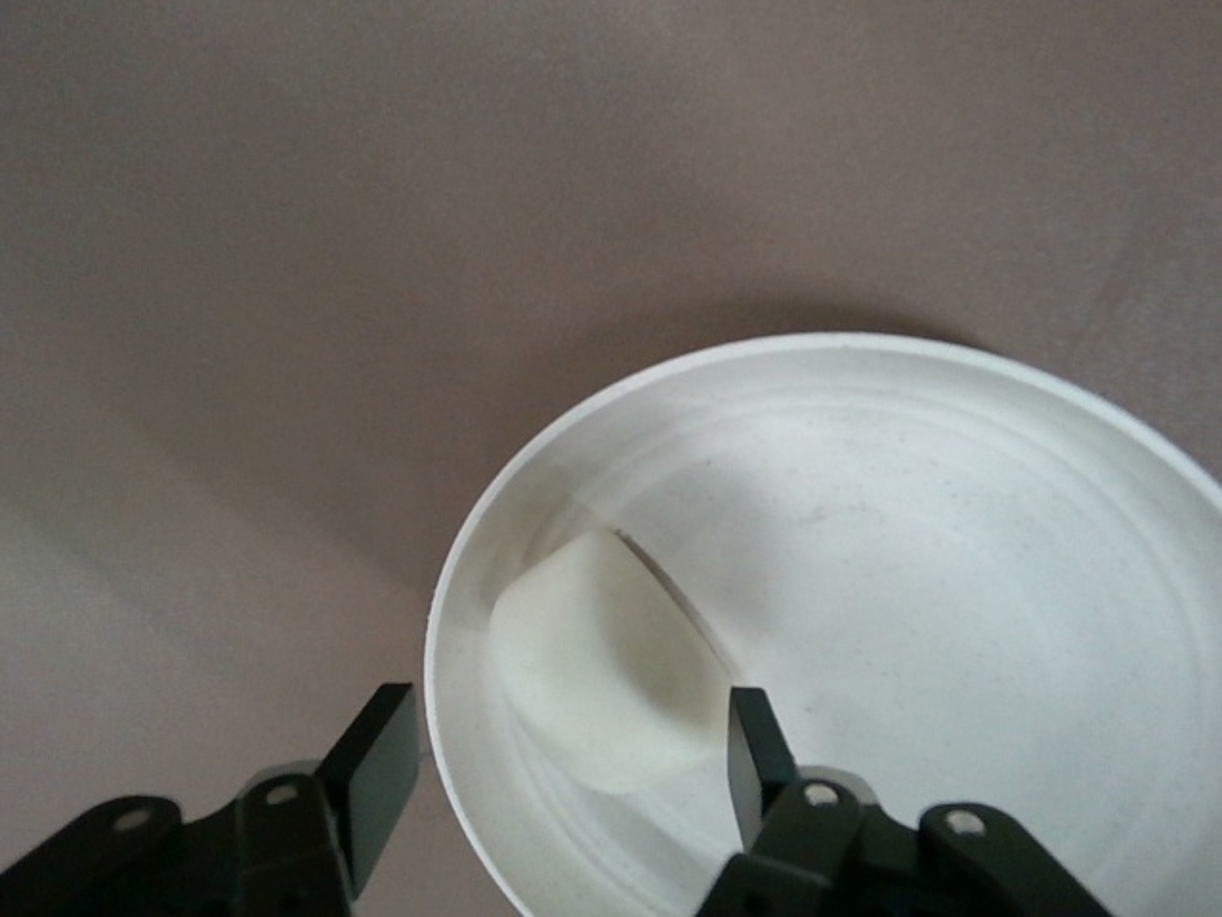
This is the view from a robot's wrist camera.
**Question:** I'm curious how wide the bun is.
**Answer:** Something like 6.5 centimetres.

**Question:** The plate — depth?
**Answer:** I'd say 17.2 centimetres.

